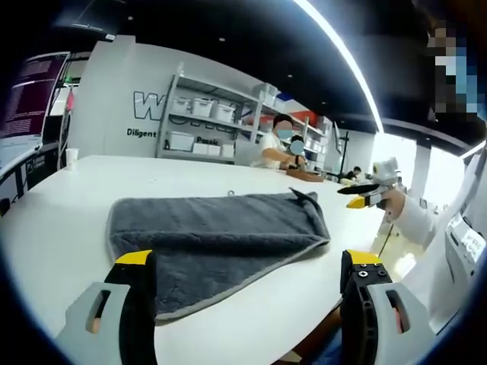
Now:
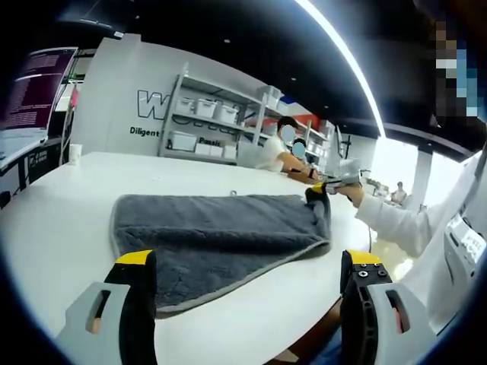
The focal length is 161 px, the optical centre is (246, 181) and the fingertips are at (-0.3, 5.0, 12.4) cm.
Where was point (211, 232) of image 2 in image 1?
[207, 235]
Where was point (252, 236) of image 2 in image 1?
[249, 239]
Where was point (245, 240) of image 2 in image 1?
[242, 243]
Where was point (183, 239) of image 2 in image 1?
[179, 244]
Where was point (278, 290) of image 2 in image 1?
[277, 293]
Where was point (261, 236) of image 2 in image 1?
[259, 239]
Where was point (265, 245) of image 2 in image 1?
[263, 248]
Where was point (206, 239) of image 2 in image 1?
[202, 243]
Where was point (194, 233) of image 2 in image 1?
[189, 238]
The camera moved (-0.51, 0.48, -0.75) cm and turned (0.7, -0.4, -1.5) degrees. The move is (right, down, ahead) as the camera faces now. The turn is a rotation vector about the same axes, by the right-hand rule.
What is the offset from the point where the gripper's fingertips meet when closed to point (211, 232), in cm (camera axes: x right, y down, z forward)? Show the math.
In image 1: (207, 235)
Lens distortion: small
Corrected for the turn = (207, 235) rotated by (-0.7, 0.4, 1.5) degrees = (207, 236)
Disparity in x = 207 − 211 = -4 px, too small to triangulate
Depth by eye ≈ 23.8 cm
Right of the camera ≈ -5.5 cm
Down from the camera ≈ 7.9 cm
Offset = (right, down, depth) − fingertips = (-5.5, 7.9, 23.8) − (-0.3, 5.0, 12.4) = (-5.2, 2.9, 11.4) cm
Between the fingers? no
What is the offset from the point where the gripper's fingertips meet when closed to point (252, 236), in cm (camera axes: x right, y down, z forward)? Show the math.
In image 1: (249, 239)
Lens distortion: small
Corrected for the turn = (249, 239) rotated by (-0.7, 0.4, 1.5) degrees = (249, 241)
Disparity in y = 241 − 236 = 5 px, too small to triangulate
Depth by eye ≈ 25.2 cm
Right of the camera ≈ 1.0 cm
Down from the camera ≈ 9.0 cm
Offset = (right, down, depth) − fingertips = (1.0, 9.0, 25.2) − (-0.3, 5.0, 12.4) = (1.3, 4.0, 12.8) cm
Between the fingers? no
